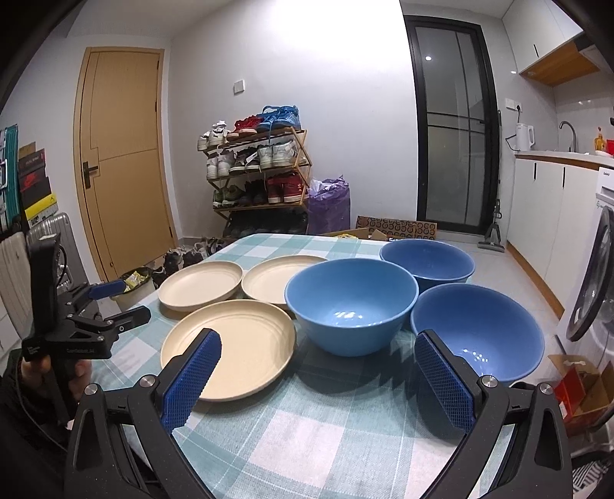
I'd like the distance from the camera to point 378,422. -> It's about 7.9 inches away.
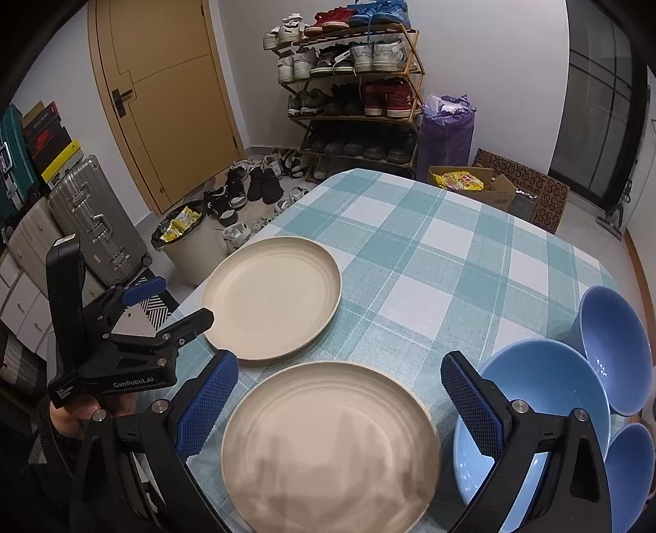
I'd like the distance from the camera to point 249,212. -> It's about 49.9 inches away.
